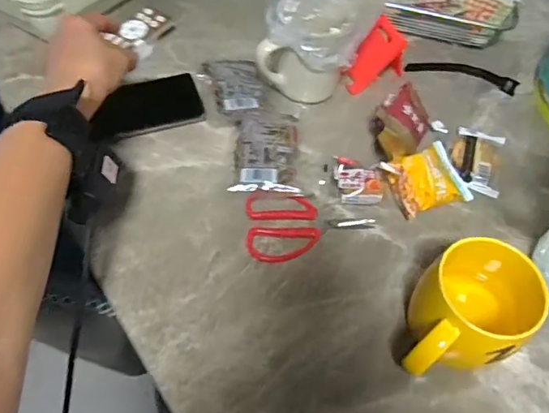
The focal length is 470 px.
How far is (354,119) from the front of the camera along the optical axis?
55.3 cm

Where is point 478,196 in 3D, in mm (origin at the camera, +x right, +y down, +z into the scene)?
(212, -10, 492)

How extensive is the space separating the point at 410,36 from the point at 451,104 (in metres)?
0.131

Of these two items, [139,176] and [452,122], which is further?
[452,122]

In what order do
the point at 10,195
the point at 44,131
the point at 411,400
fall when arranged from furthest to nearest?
the point at 411,400
the point at 44,131
the point at 10,195

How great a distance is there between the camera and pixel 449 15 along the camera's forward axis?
1.988ft

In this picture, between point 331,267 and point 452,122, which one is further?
point 452,122

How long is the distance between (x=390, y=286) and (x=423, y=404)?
0.333 feet

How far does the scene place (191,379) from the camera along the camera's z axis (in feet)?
1.228

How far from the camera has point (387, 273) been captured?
43.6cm

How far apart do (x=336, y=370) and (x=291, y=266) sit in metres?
0.099

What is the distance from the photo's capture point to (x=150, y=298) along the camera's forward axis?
408 mm

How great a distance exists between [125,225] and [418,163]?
0.287 metres

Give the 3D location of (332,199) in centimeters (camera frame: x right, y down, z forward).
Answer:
(5.8, -0.7, 47.9)

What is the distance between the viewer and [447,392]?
0.380m

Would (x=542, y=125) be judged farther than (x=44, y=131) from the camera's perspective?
Yes

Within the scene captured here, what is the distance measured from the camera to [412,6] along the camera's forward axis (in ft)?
2.028

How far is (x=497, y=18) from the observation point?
0.605 meters

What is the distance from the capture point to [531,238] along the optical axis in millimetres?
457

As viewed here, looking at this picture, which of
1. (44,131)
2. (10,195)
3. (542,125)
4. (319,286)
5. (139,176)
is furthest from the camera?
(542,125)

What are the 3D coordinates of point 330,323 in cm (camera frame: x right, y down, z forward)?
(4.8, 10.1, 40.8)

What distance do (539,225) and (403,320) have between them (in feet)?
0.579

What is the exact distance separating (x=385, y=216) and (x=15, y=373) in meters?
0.341
